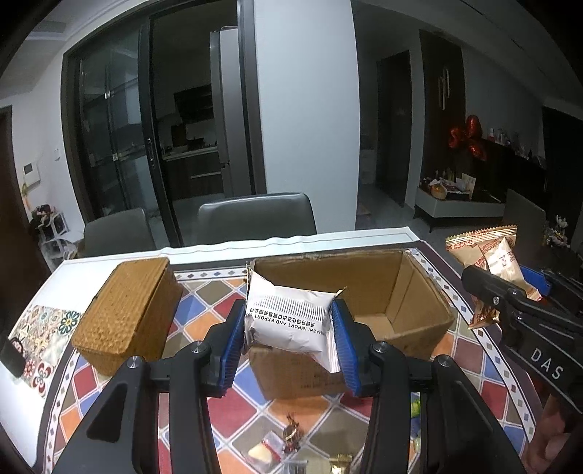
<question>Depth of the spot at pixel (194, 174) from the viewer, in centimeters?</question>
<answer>I'd say 304.0 centimeters.</answer>
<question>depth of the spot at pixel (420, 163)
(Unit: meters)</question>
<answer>Depth: 2.080 meters.</answer>
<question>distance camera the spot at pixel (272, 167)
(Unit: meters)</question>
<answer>Somewhere near 1.272 meters.</answer>
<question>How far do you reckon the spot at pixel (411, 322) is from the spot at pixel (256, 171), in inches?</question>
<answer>Roughly 47.4 inches.</answer>
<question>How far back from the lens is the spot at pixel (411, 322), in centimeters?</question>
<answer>29.0 centimeters from the camera.</answer>
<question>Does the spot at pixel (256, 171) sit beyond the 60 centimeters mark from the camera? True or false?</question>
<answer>True.</answer>
